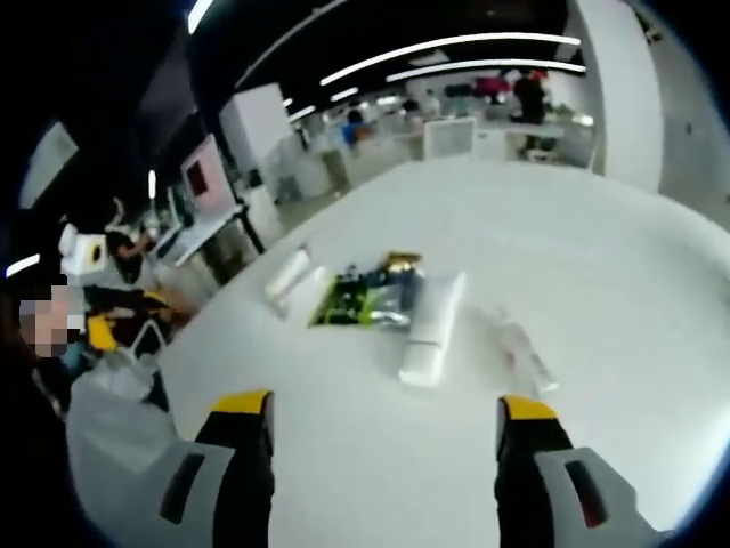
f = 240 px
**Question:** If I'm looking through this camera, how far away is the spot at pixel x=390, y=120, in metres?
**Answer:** It's 3.490 metres away.

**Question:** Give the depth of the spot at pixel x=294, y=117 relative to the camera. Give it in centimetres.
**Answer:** Somewhere near 408.3 centimetres.

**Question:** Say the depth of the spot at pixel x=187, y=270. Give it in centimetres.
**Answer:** Roughly 129.1 centimetres.

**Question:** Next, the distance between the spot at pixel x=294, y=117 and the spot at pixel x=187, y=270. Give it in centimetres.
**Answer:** I'd say 454.3 centimetres.

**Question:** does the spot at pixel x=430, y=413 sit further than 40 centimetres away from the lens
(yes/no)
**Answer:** No

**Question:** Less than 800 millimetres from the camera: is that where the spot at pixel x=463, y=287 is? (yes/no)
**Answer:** Yes

